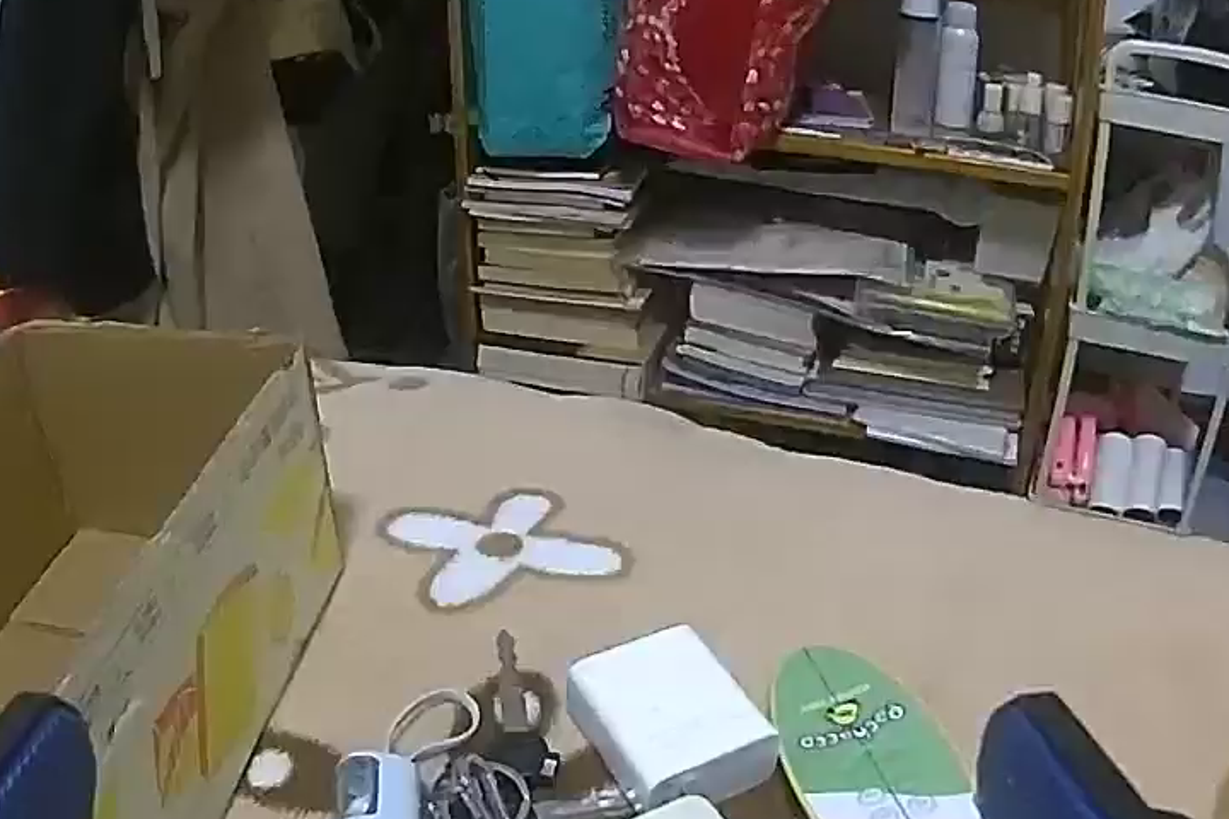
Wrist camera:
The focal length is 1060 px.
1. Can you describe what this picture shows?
A tan, flower-patterned surface holds an open cardboard box, a white block, cables and a green oval item, with shelves of books and papers behind it.
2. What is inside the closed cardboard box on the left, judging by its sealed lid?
The box isn't sealed; its top is open.
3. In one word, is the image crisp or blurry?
Blurry
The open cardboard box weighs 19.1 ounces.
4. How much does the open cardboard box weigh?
19.1 ounces
5. What gripper opening do I need for the white charger at (669, 717)?
The width across the white charger at (669, 717) works out to 53 millimeters.
